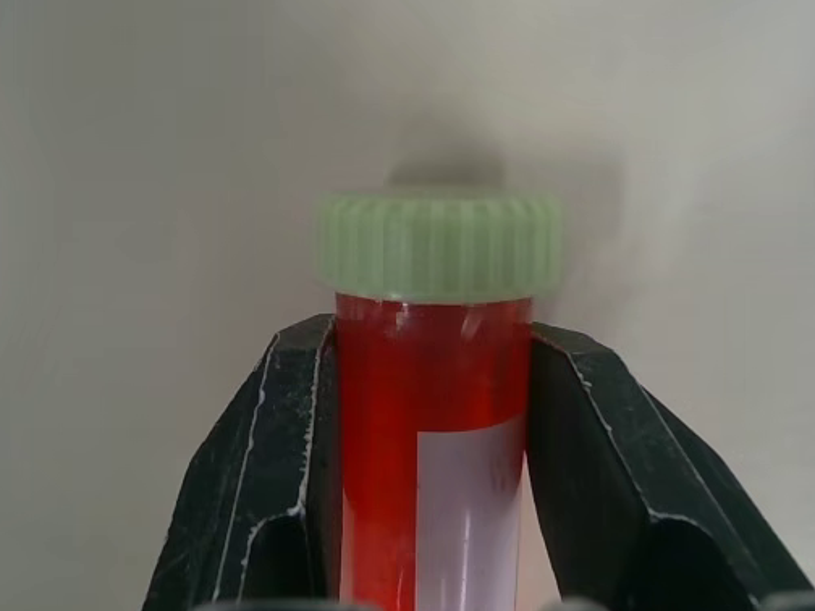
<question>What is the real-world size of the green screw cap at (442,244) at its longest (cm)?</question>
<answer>around 3.2 cm</answer>
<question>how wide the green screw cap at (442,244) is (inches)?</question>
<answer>Maybe 0.6 in.</answer>
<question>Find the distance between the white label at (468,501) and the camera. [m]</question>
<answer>About 0.085 m.</answer>
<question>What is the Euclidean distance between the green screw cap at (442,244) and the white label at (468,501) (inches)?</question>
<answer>About 1.4 in, straight-line.</answer>
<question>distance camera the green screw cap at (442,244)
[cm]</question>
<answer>I'd estimate 7.6 cm.</answer>
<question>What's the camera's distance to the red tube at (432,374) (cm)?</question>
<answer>It's 8.1 cm away.</answer>
